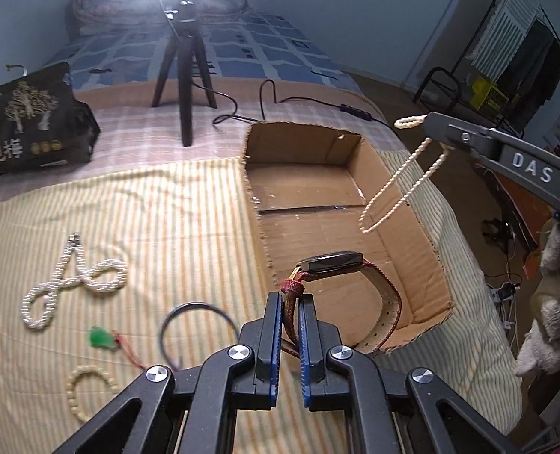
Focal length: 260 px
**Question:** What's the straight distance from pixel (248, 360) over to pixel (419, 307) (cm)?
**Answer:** 25 cm

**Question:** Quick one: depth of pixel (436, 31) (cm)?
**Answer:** 133 cm

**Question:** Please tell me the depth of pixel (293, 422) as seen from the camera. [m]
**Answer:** 0.18 m

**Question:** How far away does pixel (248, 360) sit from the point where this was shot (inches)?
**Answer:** 3 in

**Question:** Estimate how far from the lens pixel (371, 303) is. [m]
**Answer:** 0.26 m

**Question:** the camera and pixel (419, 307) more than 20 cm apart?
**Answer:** yep

